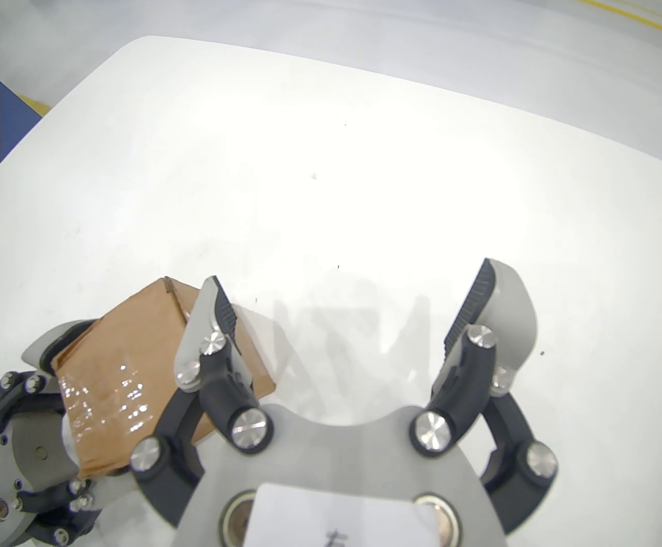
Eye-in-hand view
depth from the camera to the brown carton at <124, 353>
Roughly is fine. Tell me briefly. About 13 centimeters.
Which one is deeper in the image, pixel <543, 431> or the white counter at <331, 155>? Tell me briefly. The white counter at <331, 155> is farther.
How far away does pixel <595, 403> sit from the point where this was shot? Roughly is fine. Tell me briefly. It's roughly 17 centimeters from the lens.
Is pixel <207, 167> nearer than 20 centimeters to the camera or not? nope
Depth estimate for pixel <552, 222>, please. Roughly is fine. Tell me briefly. 23 centimeters from the camera.
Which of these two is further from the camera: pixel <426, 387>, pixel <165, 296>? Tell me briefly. That's pixel <426, 387>.
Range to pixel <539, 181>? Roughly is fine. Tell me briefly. Close to 25 centimeters.
